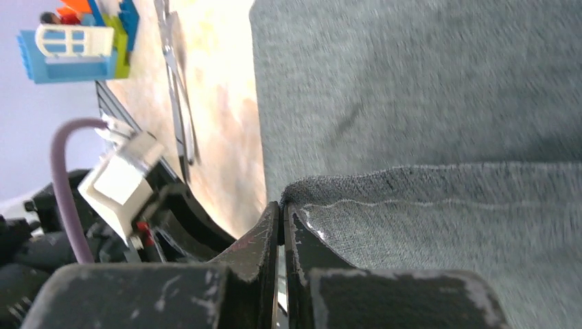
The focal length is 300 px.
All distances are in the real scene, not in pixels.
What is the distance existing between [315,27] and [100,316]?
17.9 cm

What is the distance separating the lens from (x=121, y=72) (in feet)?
1.46

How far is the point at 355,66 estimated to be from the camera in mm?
165

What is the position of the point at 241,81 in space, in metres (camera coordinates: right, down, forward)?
(-0.042, -0.072, 0.250)

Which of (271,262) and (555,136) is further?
(555,136)

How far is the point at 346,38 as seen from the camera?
164 millimetres

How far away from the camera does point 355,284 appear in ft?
0.10

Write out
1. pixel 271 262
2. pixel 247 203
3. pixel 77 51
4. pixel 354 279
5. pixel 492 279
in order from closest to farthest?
pixel 354 279, pixel 271 262, pixel 492 279, pixel 247 203, pixel 77 51

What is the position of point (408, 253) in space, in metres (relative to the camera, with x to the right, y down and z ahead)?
(0.069, 0.052, 0.175)

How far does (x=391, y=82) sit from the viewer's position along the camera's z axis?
15.3 cm

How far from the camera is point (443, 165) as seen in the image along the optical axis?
0.15 m

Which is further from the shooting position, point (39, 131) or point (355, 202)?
point (39, 131)

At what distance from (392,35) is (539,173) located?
0.292 ft

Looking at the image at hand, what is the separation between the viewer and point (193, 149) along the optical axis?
354mm

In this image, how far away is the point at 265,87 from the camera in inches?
8.45

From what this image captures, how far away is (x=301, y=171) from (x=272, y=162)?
0.103 ft

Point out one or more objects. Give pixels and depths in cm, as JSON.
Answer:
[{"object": "napkin", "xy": [411, 81], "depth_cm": 14.6}]

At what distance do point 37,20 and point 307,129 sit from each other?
1.877ft
